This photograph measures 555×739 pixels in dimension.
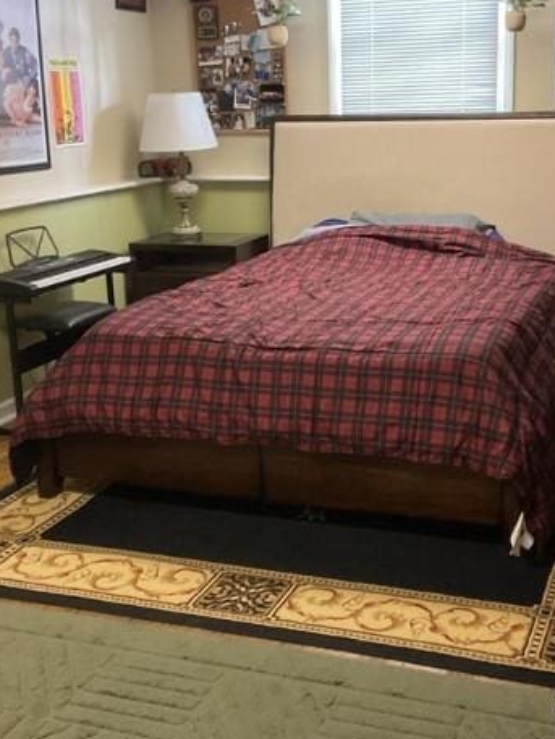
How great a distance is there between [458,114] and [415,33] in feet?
1.68

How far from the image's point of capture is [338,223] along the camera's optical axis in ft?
16.1

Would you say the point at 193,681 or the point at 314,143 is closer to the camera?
the point at 193,681

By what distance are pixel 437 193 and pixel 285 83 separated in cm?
109

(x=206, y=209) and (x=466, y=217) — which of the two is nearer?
(x=466, y=217)

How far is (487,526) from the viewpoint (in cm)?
313

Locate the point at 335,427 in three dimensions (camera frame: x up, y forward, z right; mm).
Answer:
(-178, 3024, 180)

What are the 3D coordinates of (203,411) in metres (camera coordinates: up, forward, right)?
(-0.13, 3.21, -0.24)

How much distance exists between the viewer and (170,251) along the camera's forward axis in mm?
5293

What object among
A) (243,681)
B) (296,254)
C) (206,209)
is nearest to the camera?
(243,681)

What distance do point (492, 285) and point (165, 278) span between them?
1.96 metres

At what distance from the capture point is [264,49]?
17.5 feet

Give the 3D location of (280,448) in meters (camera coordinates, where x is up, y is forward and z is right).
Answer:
(-0.25, 3.16, 0.01)

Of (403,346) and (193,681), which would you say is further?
(403,346)

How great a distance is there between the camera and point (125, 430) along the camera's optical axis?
331cm

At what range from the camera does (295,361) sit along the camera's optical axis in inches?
123

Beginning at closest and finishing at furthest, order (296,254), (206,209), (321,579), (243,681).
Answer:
(243,681), (321,579), (296,254), (206,209)

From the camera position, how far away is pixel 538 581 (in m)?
2.83

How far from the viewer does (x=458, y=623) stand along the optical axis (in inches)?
104

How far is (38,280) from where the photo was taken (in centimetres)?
416

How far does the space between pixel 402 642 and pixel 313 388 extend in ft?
2.78

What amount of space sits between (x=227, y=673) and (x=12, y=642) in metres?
0.61

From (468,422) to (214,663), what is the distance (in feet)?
3.25
